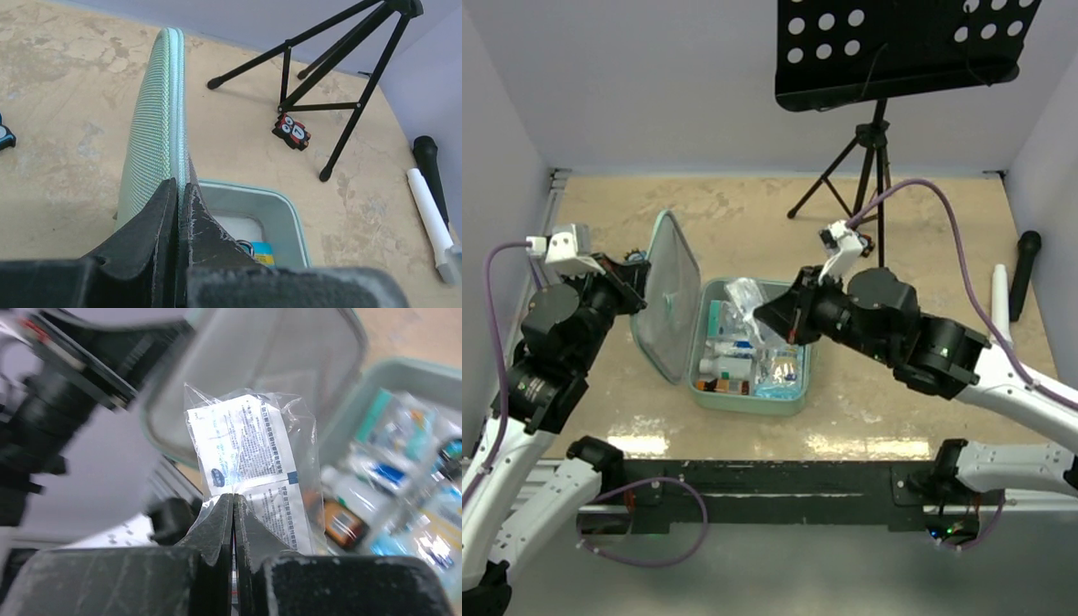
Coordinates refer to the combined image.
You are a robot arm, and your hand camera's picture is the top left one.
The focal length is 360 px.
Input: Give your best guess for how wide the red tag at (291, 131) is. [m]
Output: 0.071 m
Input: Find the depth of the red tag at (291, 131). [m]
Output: 0.654 m
